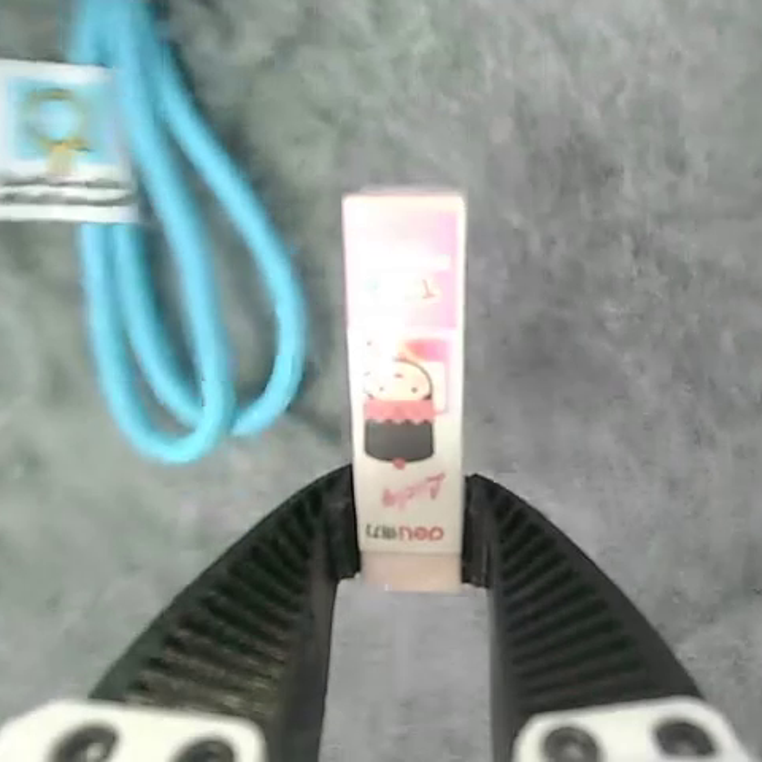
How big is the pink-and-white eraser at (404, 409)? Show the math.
Physical size ~ 6.8 cm
Edge pixels: (404, 188), (404, 589)
Apparent size = 589 - 188 = 401 px
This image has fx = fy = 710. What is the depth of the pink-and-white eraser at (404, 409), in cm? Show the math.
Depth = focal length * physical size / apparent size = 710 * 6.8 / 401 = 12.0 cm
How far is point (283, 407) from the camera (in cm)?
16.1
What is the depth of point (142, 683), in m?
0.080
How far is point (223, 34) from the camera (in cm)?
14.4
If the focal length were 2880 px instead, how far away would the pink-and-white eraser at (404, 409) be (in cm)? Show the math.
Depth = focal length * physical size / apparent size = 2880 * 6.8 / 401 = 48.8 cm
